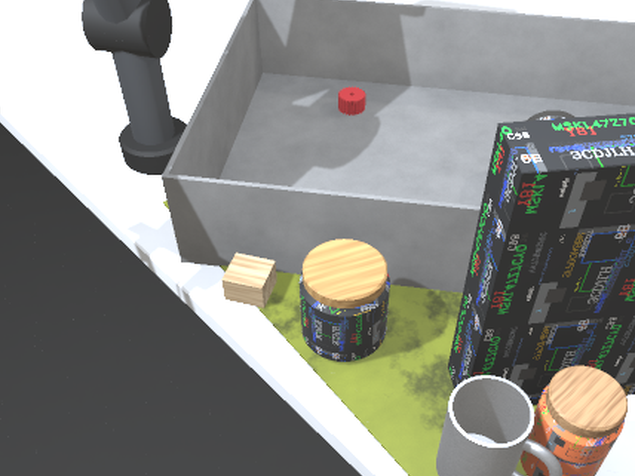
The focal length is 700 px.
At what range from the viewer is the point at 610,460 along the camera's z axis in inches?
23.90

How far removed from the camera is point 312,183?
89.1 cm

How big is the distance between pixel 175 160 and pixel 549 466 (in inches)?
18.23

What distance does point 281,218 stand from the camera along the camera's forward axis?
726mm

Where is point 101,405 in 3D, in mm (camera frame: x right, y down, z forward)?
(-512, 398, 1657)

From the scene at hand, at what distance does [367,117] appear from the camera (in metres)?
0.99

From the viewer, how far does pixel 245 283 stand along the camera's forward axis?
727 millimetres

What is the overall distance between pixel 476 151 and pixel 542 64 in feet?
0.56

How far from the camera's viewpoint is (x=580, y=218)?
48.3 centimetres

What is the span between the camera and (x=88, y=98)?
1.04 meters

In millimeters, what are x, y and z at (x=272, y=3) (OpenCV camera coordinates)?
(-61, -316, 1002)

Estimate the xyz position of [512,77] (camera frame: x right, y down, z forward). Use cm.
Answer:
(27.4, -22.3, 101.0)

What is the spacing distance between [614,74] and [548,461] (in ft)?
2.12

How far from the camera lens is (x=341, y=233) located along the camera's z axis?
0.73 metres

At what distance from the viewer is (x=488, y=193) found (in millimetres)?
519
